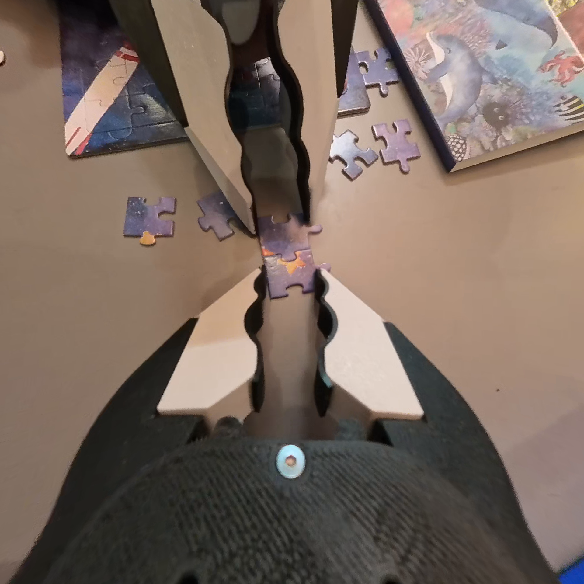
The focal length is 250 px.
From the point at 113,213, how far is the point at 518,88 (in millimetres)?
285

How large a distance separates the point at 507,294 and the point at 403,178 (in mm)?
101

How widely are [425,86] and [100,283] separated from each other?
0.254 metres

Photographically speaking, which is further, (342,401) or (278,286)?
(278,286)

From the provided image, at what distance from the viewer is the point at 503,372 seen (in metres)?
0.147

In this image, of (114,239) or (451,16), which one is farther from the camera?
(451,16)

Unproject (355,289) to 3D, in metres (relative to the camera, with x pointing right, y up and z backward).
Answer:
(0.040, 0.001, -0.155)

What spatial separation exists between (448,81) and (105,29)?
256mm

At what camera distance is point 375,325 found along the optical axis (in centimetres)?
9.1

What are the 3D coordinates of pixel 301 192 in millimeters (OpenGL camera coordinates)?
(6, 60, -149)

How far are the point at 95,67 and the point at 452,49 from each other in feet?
0.848

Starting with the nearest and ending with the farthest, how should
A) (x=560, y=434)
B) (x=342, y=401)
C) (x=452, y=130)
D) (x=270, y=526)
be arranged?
(x=270, y=526)
(x=342, y=401)
(x=560, y=434)
(x=452, y=130)

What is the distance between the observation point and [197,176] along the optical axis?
0.547 ft

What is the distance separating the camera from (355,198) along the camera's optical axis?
16.7 centimetres

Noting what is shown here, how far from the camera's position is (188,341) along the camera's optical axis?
0.083 m

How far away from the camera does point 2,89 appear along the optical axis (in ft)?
0.574

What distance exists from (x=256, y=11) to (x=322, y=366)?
0.162 m

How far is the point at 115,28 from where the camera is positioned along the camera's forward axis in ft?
0.610

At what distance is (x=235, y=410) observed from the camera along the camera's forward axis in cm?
6.9

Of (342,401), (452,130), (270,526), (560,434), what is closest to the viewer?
(270,526)

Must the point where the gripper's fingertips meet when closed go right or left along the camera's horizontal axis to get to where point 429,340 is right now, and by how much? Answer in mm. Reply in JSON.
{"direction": "right", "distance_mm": 84}

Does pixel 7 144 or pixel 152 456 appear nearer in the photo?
pixel 152 456

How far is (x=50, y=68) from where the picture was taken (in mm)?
179

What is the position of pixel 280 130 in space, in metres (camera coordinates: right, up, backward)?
(-0.008, 0.116, -0.175)

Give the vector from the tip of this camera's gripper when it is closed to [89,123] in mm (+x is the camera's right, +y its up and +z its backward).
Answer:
(-142, 103, -18)

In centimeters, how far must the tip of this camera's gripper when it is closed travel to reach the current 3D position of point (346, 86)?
14.5

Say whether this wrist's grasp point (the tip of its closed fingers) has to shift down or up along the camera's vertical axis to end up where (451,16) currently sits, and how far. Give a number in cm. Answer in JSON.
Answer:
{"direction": "up", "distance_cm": 18.6}
